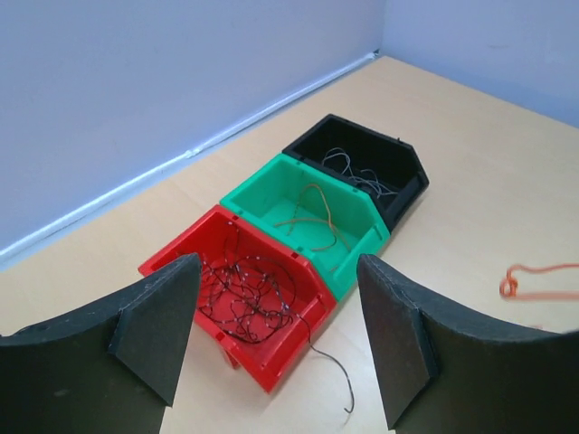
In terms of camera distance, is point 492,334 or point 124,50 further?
point 124,50

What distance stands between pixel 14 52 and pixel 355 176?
439 millimetres

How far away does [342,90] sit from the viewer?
2.423ft

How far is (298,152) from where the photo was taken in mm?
504

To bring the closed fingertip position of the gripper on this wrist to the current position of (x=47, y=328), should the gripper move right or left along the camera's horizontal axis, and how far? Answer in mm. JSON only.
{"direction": "left", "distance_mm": 46}

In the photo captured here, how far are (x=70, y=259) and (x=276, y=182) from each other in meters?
0.30

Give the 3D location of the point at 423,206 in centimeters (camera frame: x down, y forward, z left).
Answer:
(-2.3, 52.1, -19.4)

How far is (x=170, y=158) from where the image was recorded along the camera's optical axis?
0.61m

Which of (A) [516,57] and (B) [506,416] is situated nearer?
(B) [506,416]

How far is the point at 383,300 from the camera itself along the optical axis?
0.11 metres

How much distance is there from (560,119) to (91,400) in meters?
0.84

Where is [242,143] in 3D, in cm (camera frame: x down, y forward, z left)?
(-14.1, 63.2, 8.8)

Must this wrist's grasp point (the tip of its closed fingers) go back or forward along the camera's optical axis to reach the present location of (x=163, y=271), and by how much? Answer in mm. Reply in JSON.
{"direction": "back", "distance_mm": 30}

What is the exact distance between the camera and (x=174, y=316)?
119 mm

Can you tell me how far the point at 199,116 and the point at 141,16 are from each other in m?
0.18

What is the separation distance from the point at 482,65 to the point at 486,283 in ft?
1.66

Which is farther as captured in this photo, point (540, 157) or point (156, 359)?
point (540, 157)

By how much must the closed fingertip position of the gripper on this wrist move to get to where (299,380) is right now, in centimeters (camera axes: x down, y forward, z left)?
(14.9, 22.0, -1.4)

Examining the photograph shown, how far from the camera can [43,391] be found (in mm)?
59

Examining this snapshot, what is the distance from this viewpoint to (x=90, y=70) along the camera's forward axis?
44.6 centimetres

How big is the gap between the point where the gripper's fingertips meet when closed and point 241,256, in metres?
0.31

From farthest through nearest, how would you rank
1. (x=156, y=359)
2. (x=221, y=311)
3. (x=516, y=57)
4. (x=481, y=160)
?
1. (x=516, y=57)
2. (x=481, y=160)
3. (x=221, y=311)
4. (x=156, y=359)

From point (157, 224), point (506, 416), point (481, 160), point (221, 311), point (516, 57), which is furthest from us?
point (516, 57)

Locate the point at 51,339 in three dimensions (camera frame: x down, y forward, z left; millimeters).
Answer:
(21, 64, 44)

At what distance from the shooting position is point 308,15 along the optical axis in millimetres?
652

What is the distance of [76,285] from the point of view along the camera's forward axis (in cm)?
44.9

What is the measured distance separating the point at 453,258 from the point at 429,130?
0.925ft
